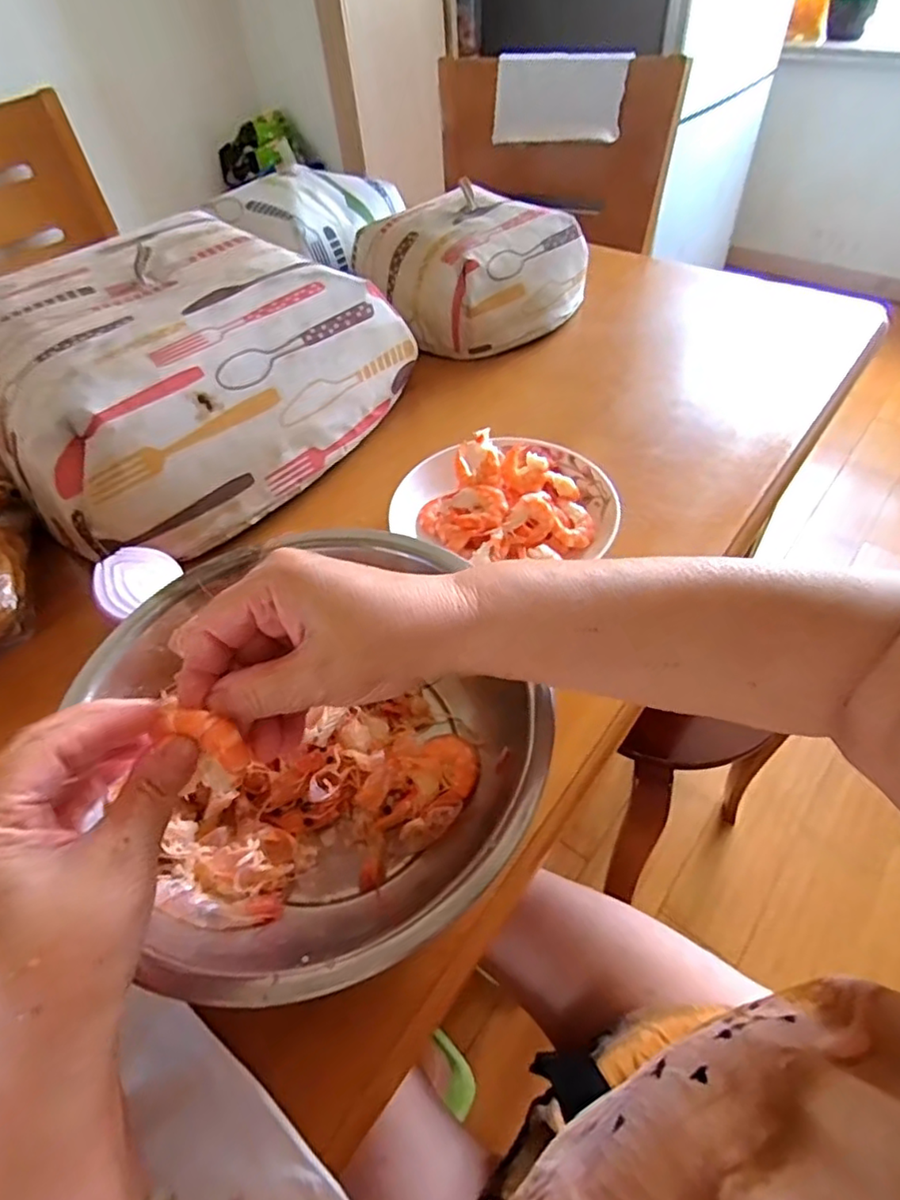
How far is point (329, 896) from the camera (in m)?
0.32
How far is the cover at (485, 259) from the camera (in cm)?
69.6
